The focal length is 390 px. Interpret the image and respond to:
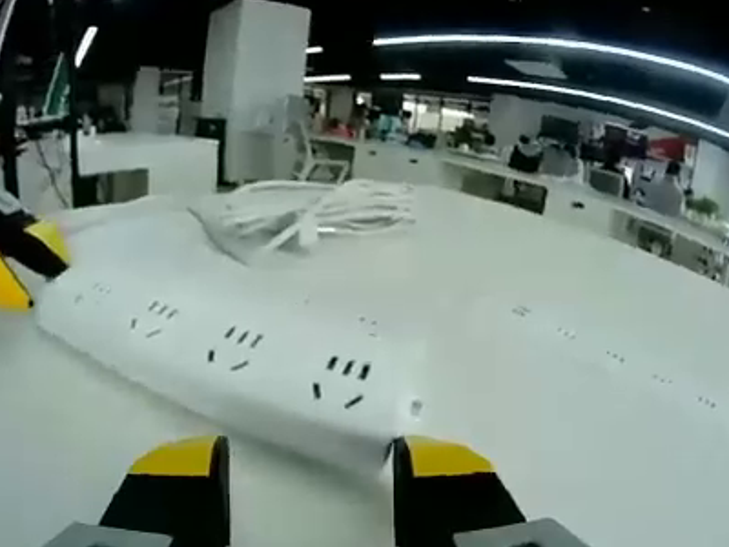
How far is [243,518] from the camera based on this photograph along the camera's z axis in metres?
0.10

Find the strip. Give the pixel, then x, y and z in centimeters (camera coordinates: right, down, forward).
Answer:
(228, 352), at (-5.4, 3.2, 14.7)

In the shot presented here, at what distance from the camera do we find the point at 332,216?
1.258 ft

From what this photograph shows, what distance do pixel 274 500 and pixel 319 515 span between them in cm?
1.6

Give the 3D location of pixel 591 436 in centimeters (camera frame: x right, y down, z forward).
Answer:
(11.6, 7.9, 15.6)

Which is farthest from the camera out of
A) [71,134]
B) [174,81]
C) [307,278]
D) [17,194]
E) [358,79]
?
[358,79]

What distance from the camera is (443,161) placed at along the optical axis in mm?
2581

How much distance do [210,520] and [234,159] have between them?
455.0cm

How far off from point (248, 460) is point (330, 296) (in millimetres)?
155

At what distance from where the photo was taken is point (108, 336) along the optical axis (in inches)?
5.98

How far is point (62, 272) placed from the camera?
18.5 cm

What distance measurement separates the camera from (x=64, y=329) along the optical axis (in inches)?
6.18

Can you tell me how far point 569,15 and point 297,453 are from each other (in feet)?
15.45

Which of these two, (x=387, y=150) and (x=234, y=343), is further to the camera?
(x=387, y=150)

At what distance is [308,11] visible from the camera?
430.1 cm

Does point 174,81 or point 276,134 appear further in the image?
point 174,81

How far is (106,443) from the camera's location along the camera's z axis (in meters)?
0.11

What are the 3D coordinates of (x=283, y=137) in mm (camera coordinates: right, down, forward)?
(-794, -1380, 3678)
